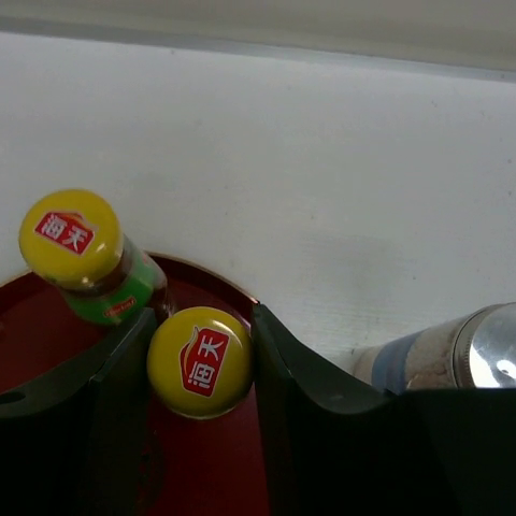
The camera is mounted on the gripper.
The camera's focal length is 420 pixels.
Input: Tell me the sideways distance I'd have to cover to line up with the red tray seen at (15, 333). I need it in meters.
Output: left 0.146
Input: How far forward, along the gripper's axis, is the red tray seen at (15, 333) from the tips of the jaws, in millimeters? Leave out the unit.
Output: 82
